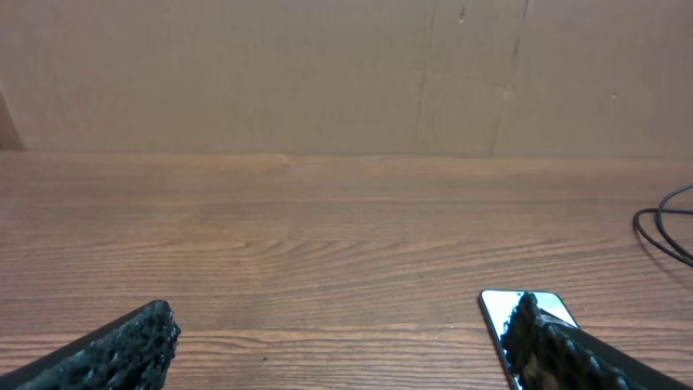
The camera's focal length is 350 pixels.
Prompt: remaining end effector advance to the phone? Use centimeters.
Response: 17.6

Prompt: Compute the lateral displacement of the phone from the center of the fingertips. Use centimeters.
Response: right 14.1

